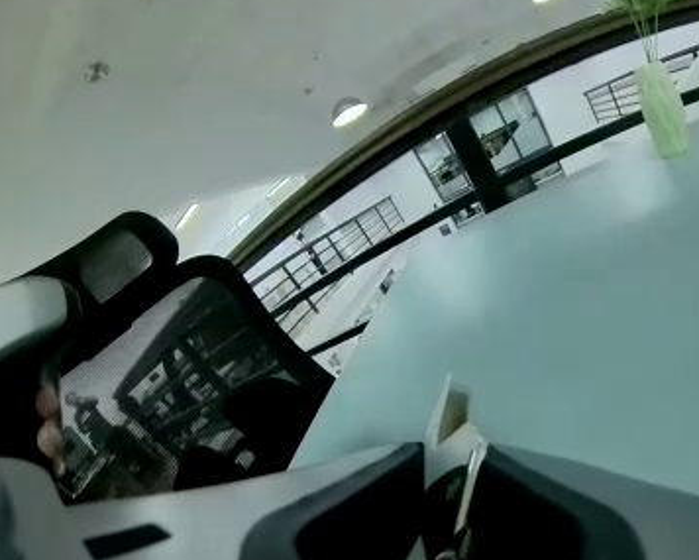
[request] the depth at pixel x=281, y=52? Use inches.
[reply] 119.7 inches
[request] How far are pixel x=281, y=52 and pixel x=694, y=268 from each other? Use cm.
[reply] 402.9 centimeters
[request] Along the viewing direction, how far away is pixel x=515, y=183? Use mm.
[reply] 547 millimeters
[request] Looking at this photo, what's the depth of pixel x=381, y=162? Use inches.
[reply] 25.2 inches
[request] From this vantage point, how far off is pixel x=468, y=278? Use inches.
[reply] 12.0 inches
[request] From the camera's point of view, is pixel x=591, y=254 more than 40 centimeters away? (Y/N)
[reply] N
